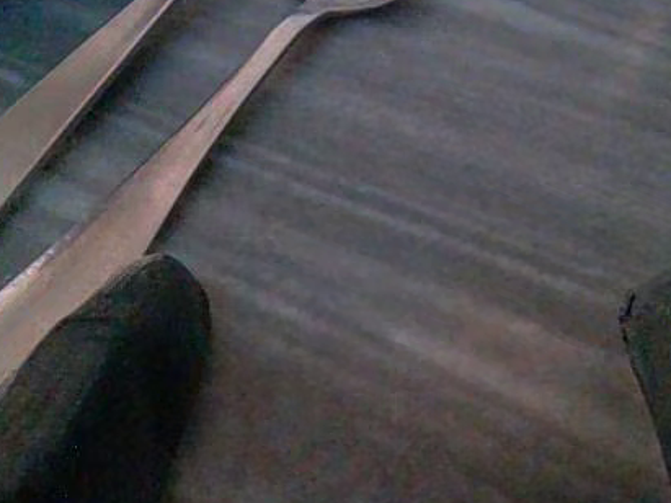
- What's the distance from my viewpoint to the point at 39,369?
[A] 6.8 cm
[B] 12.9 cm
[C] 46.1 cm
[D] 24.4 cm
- A
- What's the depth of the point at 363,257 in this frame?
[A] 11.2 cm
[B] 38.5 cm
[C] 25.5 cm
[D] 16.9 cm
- A
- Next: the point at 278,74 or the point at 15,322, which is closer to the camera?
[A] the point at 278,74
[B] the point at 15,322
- B
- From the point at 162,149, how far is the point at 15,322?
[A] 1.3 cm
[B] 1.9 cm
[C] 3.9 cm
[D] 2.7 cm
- C
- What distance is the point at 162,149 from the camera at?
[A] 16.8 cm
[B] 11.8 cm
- B
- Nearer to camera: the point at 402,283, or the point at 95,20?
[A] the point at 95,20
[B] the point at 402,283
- B
